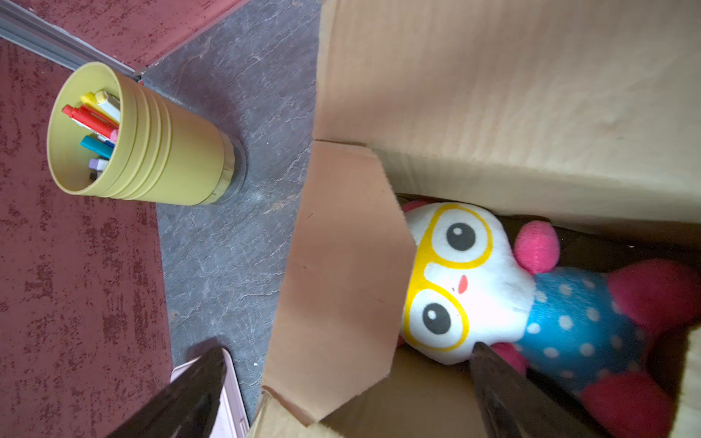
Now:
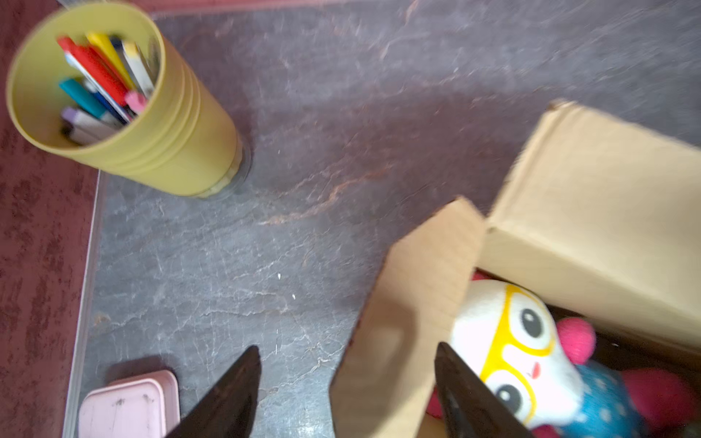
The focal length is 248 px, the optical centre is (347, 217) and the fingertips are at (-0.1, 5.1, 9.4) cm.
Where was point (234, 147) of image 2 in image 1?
[223, 150]
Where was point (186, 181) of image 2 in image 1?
[188, 192]
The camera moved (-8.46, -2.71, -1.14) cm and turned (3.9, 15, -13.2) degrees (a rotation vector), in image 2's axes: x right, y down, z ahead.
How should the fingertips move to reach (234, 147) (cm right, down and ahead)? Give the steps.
In image 1: (223, 150)
Lens distortion: small
With the camera's turn undone = (223, 150) rotated by (-3.9, -15, 13.2) degrees = (153, 119)
Shift in x = 153 - 234 = -81 px
Pixels from centre = 153 - 347 = -194 px
Depth = (focal length × move right - pixels from centre × move ahead) / shift = (248 × (-8.46) - (-194) × (-1.14)) / (-81) = (-2098.08 - 221.16) / (-81) = -2319.24 / (-81) = 28.6 cm
Right of the camera ≈ -13.1 cm
Down from the camera ≈ -7.6 cm
Offset = (right, down, depth) - fingertips = (-13.1, -7.6, 28.6) - (-0.1, 5.1, 9.4) = (-13.0, -12.7, 19.2) cm
Between the fingers? no
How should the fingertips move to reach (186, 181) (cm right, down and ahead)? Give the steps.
In image 1: (188, 192)
Lens distortion: small
With the camera's turn undone = (188, 192) rotated by (-3.9, -15, 13.2) degrees = (90, 153)
Shift in x = 90 - 186 = -96 px
Pixels from centre = 90 - 347 = -257 px
Depth = (focal length × move right - pixels from centre × move ahead) / shift = (248 × (-8.46) - (-257) × (-1.14)) / (-96) = (-2098.08 - 292.98) / (-96) = -2391.06 / (-96) = 24.9 cm
Right of the camera ≈ -16.3 cm
Down from the camera ≈ -3.4 cm
Offset = (right, down, depth) - fingertips = (-16.3, -3.4, 24.9) - (-0.1, 5.1, 9.4) = (-16.2, -8.5, 15.5) cm
Between the fingers? no
